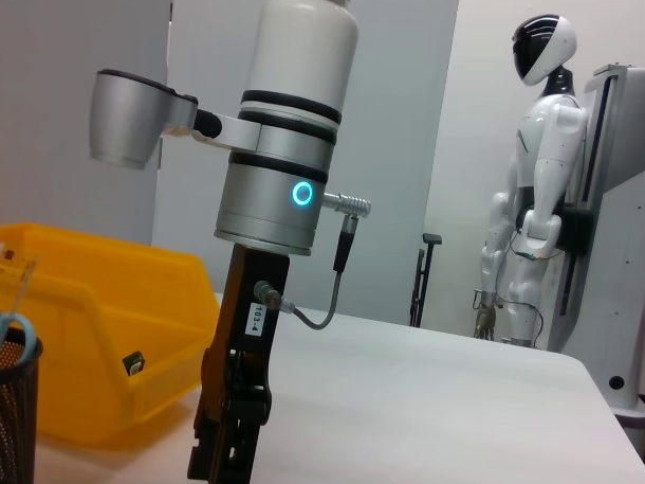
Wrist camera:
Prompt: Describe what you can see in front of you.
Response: A silver and white robot arm with a glowing blue ring and a black gripper hangs over a white table. On the left are a yellow-orange plastic bin and a dark mesh holder with light blue scissor handles sticking out. A white humanoid robot with a black face stands in the background on the right, near grey panels.

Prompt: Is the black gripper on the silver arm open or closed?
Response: It looks closed.

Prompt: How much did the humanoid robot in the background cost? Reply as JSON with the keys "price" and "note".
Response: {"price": null, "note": "The price can't be told from the photo."}

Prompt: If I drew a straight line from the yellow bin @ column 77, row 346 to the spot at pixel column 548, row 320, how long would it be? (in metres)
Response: 1.84

